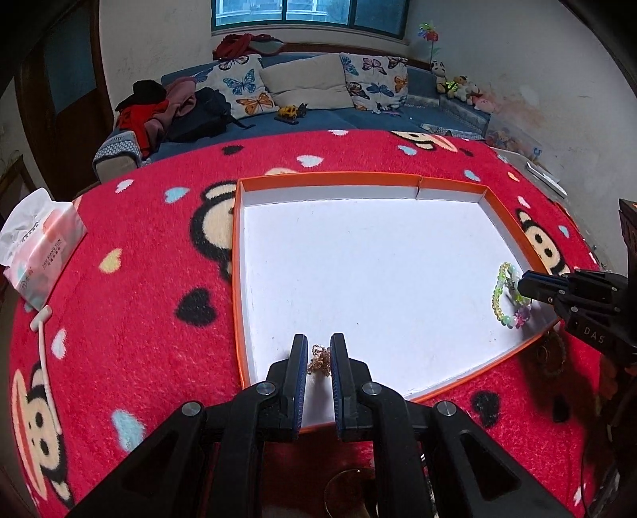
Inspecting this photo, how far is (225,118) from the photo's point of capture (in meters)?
0.95

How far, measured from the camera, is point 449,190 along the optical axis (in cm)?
24.6

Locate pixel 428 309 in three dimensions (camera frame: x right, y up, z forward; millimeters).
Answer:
(83, -24, 172)

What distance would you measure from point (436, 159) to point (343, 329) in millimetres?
318

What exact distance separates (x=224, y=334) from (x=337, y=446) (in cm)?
10.1

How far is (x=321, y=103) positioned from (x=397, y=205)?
1480mm

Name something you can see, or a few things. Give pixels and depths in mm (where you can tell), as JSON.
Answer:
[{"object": "blue sofa", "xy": [318, 119], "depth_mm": 1170}, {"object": "pink tissue pack", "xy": [44, 247]}, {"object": "window", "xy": [311, 14]}, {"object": "small tangled gold chain", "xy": [319, 360]}, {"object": "yellow toy truck", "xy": [288, 113], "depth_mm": 1117}, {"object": "white floor", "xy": [372, 265], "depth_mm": 188}]

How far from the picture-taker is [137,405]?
0.375 feet

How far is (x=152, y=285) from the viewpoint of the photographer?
6.53 inches

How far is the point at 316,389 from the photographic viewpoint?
13.5 centimetres

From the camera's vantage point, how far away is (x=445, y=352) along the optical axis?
154 millimetres

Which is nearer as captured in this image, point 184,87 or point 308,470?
point 308,470

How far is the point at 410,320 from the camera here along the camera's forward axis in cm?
16.6

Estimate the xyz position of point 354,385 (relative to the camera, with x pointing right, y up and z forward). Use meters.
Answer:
(0.013, -0.038, 0.080)

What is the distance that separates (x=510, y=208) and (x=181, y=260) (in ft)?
1.39

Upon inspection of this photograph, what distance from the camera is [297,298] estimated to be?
0.548 ft

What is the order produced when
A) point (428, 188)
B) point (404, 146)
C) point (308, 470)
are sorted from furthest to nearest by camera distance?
point (404, 146)
point (428, 188)
point (308, 470)

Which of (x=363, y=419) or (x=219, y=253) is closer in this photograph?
(x=363, y=419)
